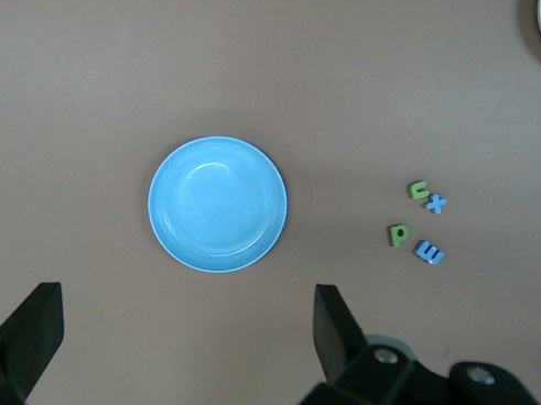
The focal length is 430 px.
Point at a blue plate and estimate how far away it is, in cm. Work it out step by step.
Pixel: (217, 198)
Edge pixels: (149, 204), (285, 204)
Apparent size = 285 − 149 = 136 px
Actual size ≈ 19.7 cm
Depth = focal length × actual size / apparent size = 430 × 19.7 / 136 = 62.3 cm
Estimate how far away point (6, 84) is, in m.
0.63
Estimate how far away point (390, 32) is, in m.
0.62
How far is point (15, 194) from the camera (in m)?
0.64
